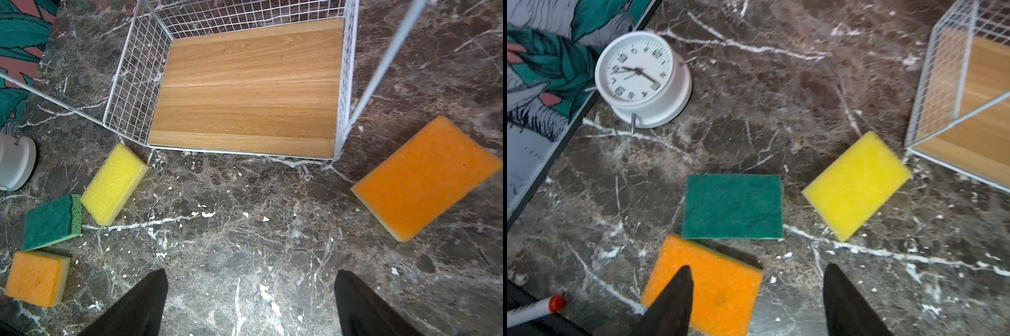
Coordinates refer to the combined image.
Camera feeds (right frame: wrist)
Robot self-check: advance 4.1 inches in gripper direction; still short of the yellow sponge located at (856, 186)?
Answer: Yes
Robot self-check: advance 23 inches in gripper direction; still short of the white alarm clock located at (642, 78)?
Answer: No
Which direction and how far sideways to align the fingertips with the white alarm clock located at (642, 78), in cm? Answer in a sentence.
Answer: In the left-right direction, the white alarm clock located at (642, 78) is displaced from the claw by 13.9 centimeters to the left.
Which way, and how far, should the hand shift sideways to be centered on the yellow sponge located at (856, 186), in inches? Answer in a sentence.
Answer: Compared with the fingertips, the yellow sponge located at (856, 186) sits off to the side by 4.9 inches to the right.
